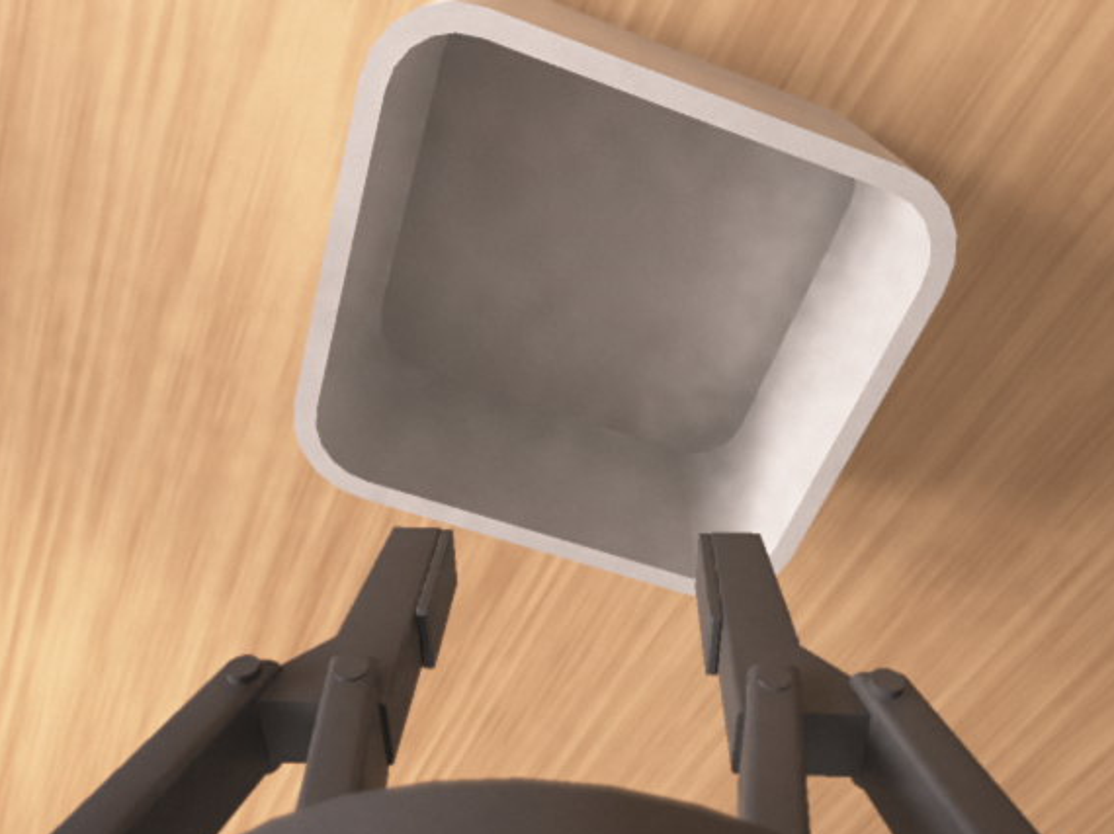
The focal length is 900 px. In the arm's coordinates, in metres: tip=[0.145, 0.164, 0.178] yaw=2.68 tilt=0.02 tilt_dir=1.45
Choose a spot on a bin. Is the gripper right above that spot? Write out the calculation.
Bin: at (604, 291)
Going straight down, the gripper lands at: (594, 271)
Gap right in the picture ~ 0.004 m
Gap up in the picture ~ -0.007 m
Picture right, in the arm's axes = (cos(yaw), sin(yaw)) = (cos(2.68), sin(2.68)) = (-0.895, 0.445)
Picture up, in the arm's axes = (-sin(yaw), cos(yaw)) = (-0.445, -0.895)
Move = gap right * picture right + gap up * picture up = 0.004 * (-0.895, 0.445) + (-0.007) * (-0.445, -0.895) = (0.000, 0.008) m
New position = tip + move = (0.145, 0.164) + (0.000, 0.008) = (0.145, 0.172) m
Length of the move = sqrt(0.000**2 + 0.008**2) = 0.008 m
Lined up (within 0.02 m)? 0.008 < 0.02, so yes
